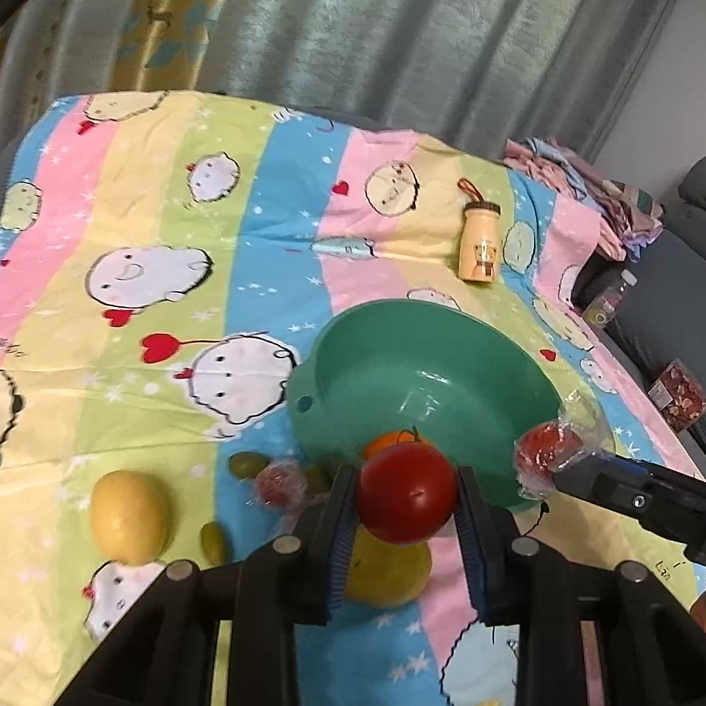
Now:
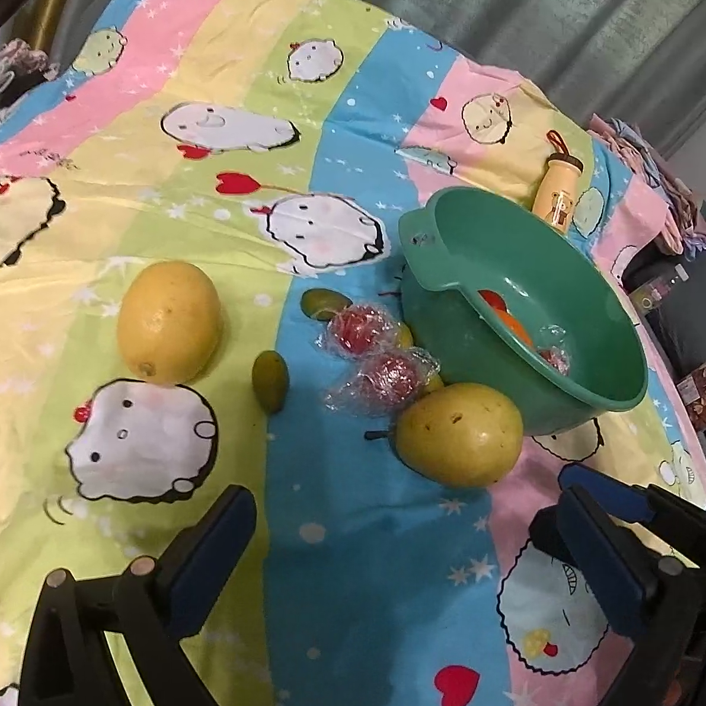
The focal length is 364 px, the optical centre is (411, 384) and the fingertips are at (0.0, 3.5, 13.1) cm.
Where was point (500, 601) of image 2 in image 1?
[442, 685]
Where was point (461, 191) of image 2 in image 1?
[353, 314]
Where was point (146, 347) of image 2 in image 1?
[117, 548]
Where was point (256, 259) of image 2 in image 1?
[185, 432]
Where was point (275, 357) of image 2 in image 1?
[216, 526]
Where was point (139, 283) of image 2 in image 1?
[98, 493]
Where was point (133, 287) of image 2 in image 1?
[95, 492]
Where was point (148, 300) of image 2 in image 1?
[108, 512]
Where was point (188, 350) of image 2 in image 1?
[147, 542]
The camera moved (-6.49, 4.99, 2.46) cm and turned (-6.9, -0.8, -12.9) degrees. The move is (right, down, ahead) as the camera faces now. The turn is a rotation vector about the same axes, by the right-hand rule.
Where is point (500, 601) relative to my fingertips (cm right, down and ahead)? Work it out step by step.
In image 1: (442, 685)
Lens distortion: too large to triangulate
Depth by eye ≈ 16.3 cm
Right of the camera ≈ 4.7 cm
Down from the camera ≈ 11.4 cm
Offset = (right, down, depth) - fingertips = (4.7, 11.4, 16.3) - (0.0, 3.5, 13.1) = (4.7, 7.9, 3.2) cm
Between the fingers? no
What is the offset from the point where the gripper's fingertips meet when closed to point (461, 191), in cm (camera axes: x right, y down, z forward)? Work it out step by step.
In image 1: (353, 314)
Lens distortion: too large to triangulate
Depth by eye ≈ 25.0 cm
Right of the camera ≈ 3.9 cm
Down from the camera ≈ -14.8 cm
Offset = (right, down, depth) - fingertips = (3.9, -14.8, 25.0) - (0.0, 3.5, 13.1) = (3.9, -18.3, 11.9) cm
Between the fingers? no
